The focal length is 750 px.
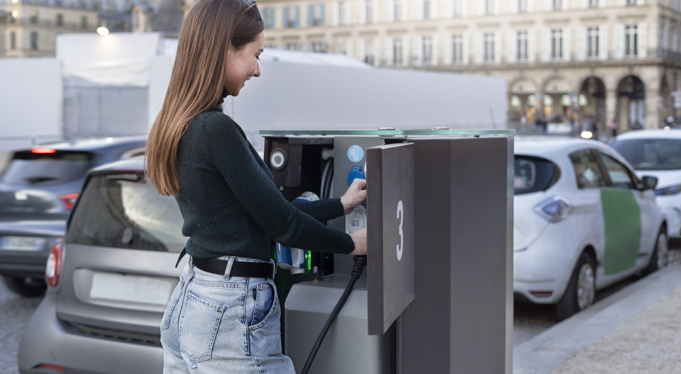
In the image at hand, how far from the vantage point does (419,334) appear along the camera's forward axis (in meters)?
2.50

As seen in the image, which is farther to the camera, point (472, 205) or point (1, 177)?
point (1, 177)

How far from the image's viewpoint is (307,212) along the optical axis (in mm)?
2260

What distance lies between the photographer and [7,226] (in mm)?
6680

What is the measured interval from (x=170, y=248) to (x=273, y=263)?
185cm

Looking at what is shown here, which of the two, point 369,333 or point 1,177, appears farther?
point 1,177

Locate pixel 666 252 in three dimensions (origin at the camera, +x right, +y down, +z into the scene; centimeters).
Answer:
(360, 73, 833)

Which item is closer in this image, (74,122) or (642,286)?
(642,286)

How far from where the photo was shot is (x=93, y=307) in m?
3.79

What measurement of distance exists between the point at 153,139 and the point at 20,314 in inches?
206

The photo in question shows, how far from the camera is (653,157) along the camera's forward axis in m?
10.3

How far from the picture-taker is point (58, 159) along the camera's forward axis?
274 inches

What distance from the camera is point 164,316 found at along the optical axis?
2.15 metres

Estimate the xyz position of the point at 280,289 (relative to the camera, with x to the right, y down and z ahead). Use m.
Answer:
(-0.22, 0.38, 2.79)

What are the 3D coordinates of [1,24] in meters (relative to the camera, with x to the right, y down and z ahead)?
(-24.73, -11.86, 55.00)

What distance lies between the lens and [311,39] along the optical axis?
238 ft

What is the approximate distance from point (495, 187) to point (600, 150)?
465cm

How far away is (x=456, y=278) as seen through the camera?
2582 mm

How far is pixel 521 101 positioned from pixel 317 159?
64829 mm

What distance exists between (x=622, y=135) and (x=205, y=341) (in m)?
10.1

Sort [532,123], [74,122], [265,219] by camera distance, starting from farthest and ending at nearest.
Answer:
[532,123], [74,122], [265,219]

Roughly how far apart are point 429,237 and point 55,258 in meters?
2.49

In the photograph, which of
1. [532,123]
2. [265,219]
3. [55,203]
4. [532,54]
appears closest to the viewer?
[265,219]
